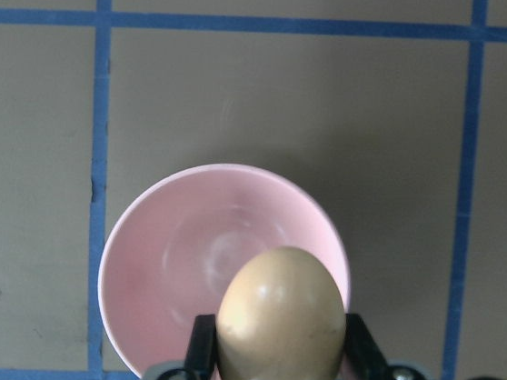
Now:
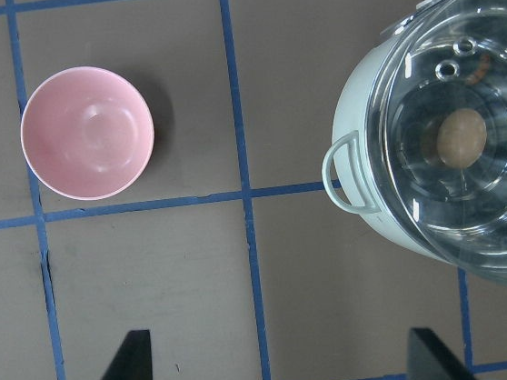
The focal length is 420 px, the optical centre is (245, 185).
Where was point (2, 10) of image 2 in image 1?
[88, 19]
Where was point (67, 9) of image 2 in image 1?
[202, 36]
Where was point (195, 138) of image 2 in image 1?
[381, 288]
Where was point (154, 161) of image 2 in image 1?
hidden
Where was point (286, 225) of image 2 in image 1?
out of view
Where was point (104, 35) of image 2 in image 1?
[257, 91]
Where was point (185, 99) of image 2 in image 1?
[377, 220]
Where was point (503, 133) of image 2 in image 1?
out of view
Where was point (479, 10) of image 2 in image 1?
out of view
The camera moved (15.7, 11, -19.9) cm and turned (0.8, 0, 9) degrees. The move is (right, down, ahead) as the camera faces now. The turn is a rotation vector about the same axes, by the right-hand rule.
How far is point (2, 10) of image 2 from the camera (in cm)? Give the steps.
Match in image 1: (88, 19)
Lens distortion: small
Without the rotation = (88, 19) rotated by (-0.8, 0, -9) degrees = (65, 52)
Shift in x = 65 - 2 = 63 px
Pixels from centre = 65 - 245 = -180 px
Depth = (focal length * move right - pixels from centre * move ahead) / shift = (420 * 15.7 - (-180) * (-19.9)) / 63 = (6594 - 3582) / 63 = 3012 / 63 = 47.8 cm
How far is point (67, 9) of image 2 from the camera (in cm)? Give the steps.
Match in image 1: (202, 36)
Lens distortion: small
Without the rotation = (202, 36) rotated by (-0.8, 0, -9) degrees = (180, 51)
Shift in x = 180 - 67 = 113 px
Pixels from centre = 180 - 245 = -65 px
Depth = (focal length * move right - pixels from centre * move ahead) / shift = (420 * 15.7 - (-65) * (-19.9)) / 113 = (6594 - 1293.5) / 113 = 5300.5 / 113 = 46.9 cm
